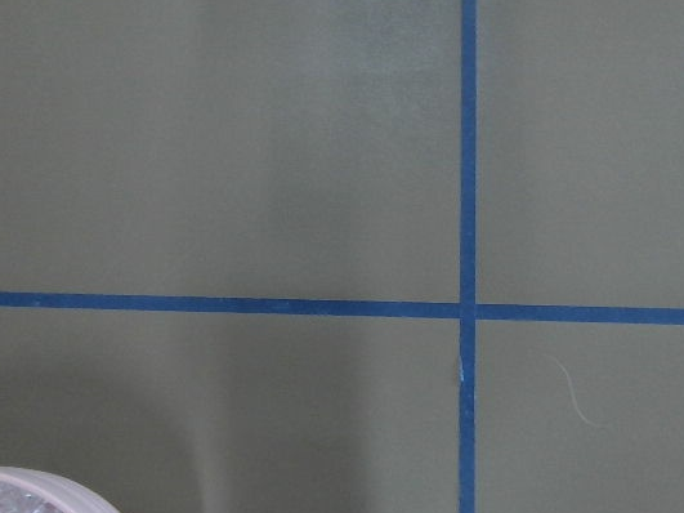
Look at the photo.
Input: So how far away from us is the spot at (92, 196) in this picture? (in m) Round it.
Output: Approximately 0.42 m.
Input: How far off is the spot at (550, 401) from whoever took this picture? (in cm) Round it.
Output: Approximately 37 cm.
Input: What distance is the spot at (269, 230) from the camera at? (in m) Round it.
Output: Approximately 0.40 m.
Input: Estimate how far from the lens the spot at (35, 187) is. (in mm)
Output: Approximately 420 mm.
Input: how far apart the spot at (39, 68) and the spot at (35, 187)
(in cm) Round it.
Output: Approximately 9 cm.
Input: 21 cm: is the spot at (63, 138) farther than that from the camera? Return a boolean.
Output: True
